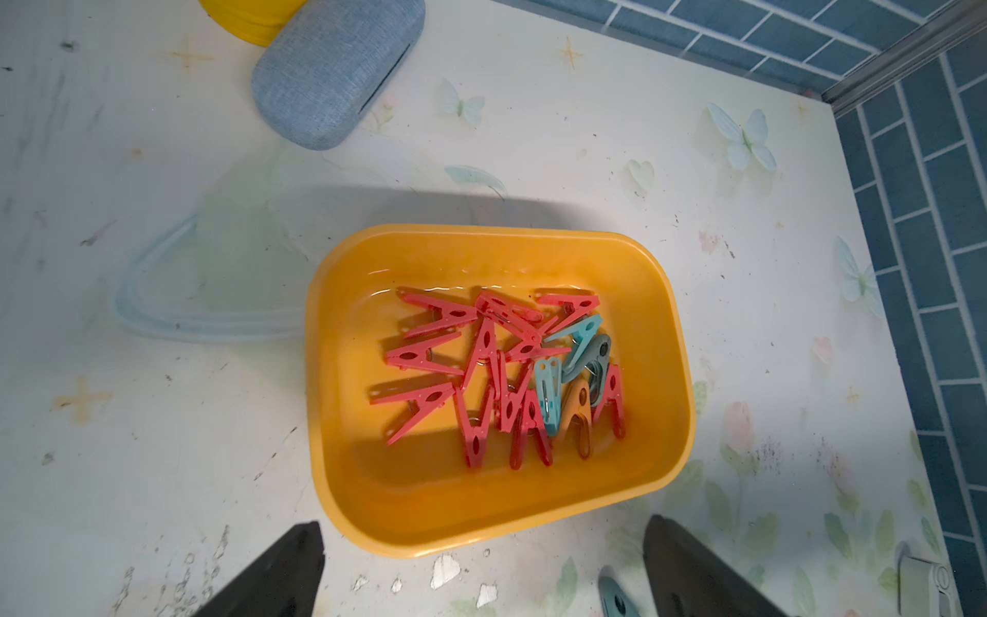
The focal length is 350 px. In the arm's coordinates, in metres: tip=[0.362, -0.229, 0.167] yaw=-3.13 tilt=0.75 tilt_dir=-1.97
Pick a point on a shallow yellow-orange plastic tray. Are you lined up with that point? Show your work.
Shallow yellow-orange plastic tray: pixel (406, 500)
Going straight down, the gripper lands at: (405, 454)
Error right in the image: about 0.001 m
Error up in the image: about -0.026 m
Image right, in the arm's axes = (cos(yaw), sin(yaw)) = (cos(-3.13), sin(-3.13)) = (-1.000, -0.012)
Image up, in the arm's axes = (-sin(yaw), cos(yaw)) = (0.012, -1.000)
Move = error right * image right + error up * image up = 0.001 * (-1.000, -0.012) + (-0.026) * (0.012, -1.000) = (-0.001, 0.026) m
Goal = tip + move = (0.362, -0.229) + (-0.001, 0.026) = (0.361, -0.203) m
Distance to move = sqrt((-0.001)^2 + 0.026^2) = 0.026 m
Lined up (within 0.02 m)? 0.026 >= 0.02, so no
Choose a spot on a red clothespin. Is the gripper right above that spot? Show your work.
Red clothespin: pixel (413, 356)
Going straight down, the gripper lands at: (405, 454)
Error right in the image: about 0.002 m
Error up in the image: about 0.062 m
Image right, in the arm's axes = (cos(yaw), sin(yaw)) = (cos(-3.13), sin(-3.13)) = (-1.000, -0.012)
Image up, in the arm's axes = (-sin(yaw), cos(yaw)) = (0.012, -1.000)
Move = error right * image right + error up * image up = 0.002 * (-1.000, -0.012) + 0.062 * (0.012, -1.000) = (-0.001, -0.062) m
Goal = tip + move = (0.362, -0.229) + (-0.001, -0.062) = (0.361, -0.291) m
Distance to move = sqrt((-0.001)^2 + (-0.062)^2) = 0.062 m
Lined up (within 0.02 m)? 0.062 >= 0.02, so no
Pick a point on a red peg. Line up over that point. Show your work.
Red peg: pixel (457, 315)
Going straight down, the gripper lands at: (405, 454)
Error right in the image: about 0.034 m
Error up in the image: about 0.092 m
Image right, in the arm's axes = (cos(yaw), sin(yaw)) = (cos(-3.13), sin(-3.13)) = (-1.000, -0.012)
Image up, in the arm's axes = (-sin(yaw), cos(yaw)) = (0.012, -1.000)
Move = error right * image right + error up * image up = 0.034 * (-1.000, -0.012) + 0.092 * (0.012, -1.000) = (-0.033, -0.092) m
Goal = tip + move = (0.362, -0.229) + (-0.033, -0.092) = (0.329, -0.321) m
Distance to move = sqrt((-0.033)^2 + (-0.092)^2) = 0.098 m
Lined up before the move (within 0.02 m)? 0.098 >= 0.02, so no
